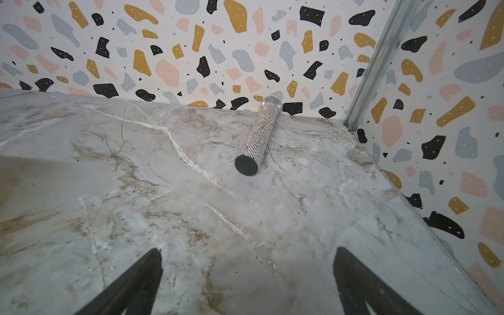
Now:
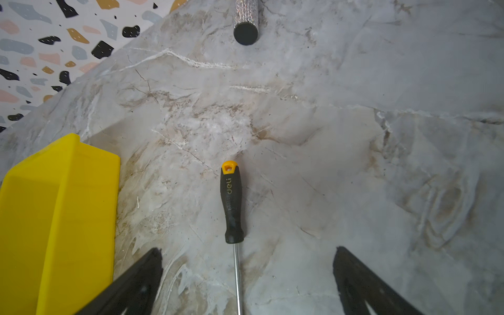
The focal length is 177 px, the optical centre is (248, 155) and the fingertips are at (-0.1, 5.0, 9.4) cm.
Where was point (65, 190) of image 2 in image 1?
out of view
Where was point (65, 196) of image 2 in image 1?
out of view
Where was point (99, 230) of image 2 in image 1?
out of view
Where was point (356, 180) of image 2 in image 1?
out of view
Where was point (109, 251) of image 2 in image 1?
out of view
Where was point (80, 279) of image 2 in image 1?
out of view
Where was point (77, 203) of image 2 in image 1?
out of view
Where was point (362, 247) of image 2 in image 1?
out of view
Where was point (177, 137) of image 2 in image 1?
[103, 229]
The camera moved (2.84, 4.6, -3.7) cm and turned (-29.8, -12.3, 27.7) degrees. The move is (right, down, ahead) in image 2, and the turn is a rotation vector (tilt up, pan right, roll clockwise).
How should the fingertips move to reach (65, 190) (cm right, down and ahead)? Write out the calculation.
Match in image 1: out of view, so can't triangulate
Depth ≈ 22.6 cm
Right of the camera ≈ -23.4 cm
Down from the camera ≈ 4.2 cm
From the fingertips = (right, down, depth) − fingertips = (-23.4, 4.2, 22.6) − (-0.1, 5.0, 9.4) = (-23.3, -0.8, 13.2) cm
Between the fingers? no
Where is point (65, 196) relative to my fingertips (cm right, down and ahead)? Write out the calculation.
Match in image 1: out of view, so can't triangulate
Depth ≈ 22.5 cm
Right of the camera ≈ -23.3 cm
Down from the camera ≈ 4.9 cm
From the fingertips = (right, down, depth) − fingertips = (-23.3, 4.9, 22.5) − (-0.1, 5.0, 9.4) = (-23.2, -0.1, 13.1) cm
Between the fingers? no
